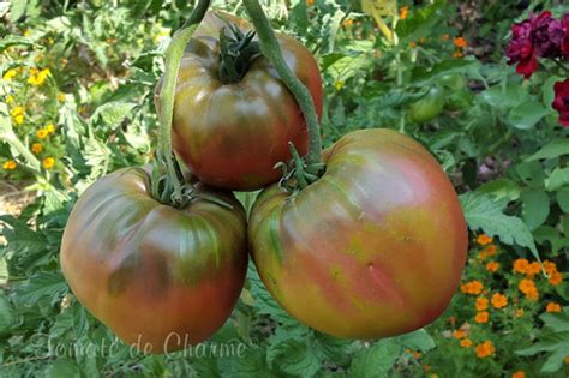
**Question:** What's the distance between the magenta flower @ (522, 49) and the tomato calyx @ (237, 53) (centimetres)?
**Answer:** 36.6 centimetres

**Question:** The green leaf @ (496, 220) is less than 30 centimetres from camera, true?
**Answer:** No

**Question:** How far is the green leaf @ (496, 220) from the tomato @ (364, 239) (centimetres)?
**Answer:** 22.4 centimetres

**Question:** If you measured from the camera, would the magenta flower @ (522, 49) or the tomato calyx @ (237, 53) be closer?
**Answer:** The tomato calyx

